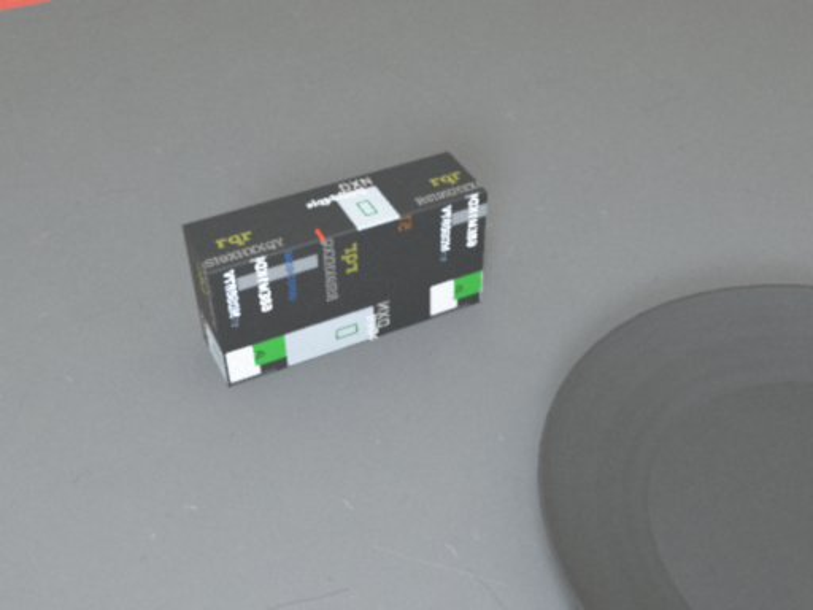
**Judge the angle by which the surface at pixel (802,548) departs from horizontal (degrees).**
0

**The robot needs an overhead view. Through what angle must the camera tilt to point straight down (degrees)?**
48

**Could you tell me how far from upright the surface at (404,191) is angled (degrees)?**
90

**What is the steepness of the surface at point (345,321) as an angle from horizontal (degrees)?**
90

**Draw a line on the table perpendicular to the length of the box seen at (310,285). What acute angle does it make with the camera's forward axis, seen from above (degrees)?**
26

